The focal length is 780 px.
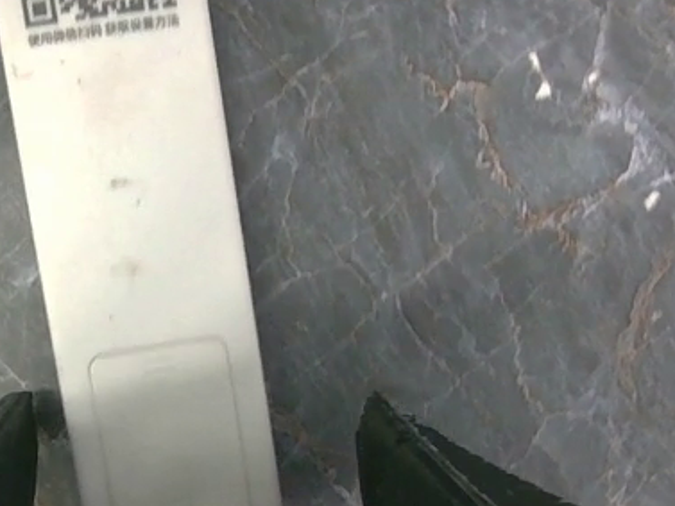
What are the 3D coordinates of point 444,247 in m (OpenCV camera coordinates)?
(0.020, -0.001, 0.160)

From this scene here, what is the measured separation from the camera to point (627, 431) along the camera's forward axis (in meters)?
0.169

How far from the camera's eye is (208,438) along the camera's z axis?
131 millimetres

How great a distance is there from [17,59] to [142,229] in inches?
1.35

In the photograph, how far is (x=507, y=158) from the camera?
162mm

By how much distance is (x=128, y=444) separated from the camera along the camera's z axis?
0.421ft

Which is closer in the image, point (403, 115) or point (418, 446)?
point (418, 446)

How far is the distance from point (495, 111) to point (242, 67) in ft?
0.165

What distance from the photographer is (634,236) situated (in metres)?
0.168

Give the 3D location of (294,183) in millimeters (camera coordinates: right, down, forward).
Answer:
(-9, -13, 154)

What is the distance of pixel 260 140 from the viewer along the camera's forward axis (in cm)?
15.2

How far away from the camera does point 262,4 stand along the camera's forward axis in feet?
0.498

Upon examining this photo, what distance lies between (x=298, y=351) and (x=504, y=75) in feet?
0.220

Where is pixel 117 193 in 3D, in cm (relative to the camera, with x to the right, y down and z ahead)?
(-3.7, -1.0, 12.6)

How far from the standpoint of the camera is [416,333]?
159 millimetres

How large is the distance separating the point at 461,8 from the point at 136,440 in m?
0.103

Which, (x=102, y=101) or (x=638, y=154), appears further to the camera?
(x=638, y=154)

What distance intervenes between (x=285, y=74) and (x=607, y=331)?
0.083 metres

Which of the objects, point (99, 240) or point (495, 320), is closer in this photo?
point (99, 240)

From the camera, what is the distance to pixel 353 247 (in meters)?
0.156

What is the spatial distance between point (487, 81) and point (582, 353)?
0.190 ft
